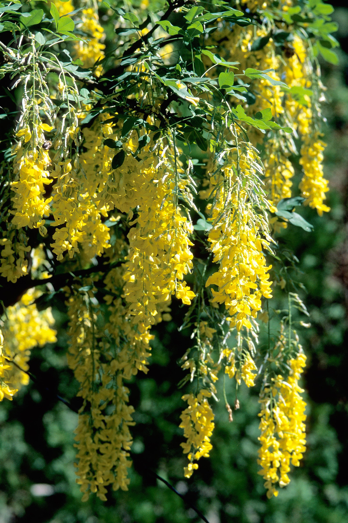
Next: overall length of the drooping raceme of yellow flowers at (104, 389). 37.9 cm.
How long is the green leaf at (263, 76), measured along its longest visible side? 5.2 cm.
